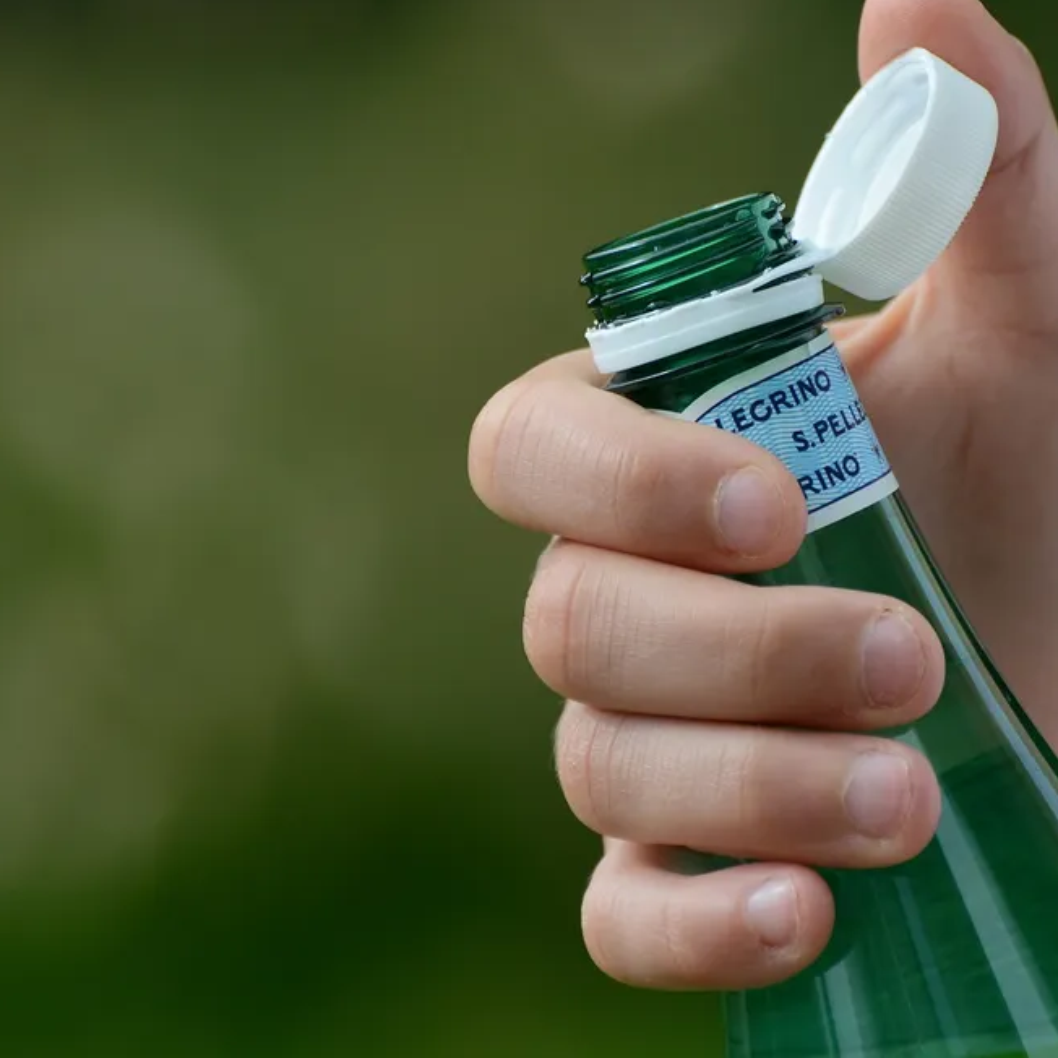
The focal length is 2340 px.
- physical length of the hinged bottle cap at (847, 210): 2.2 inches
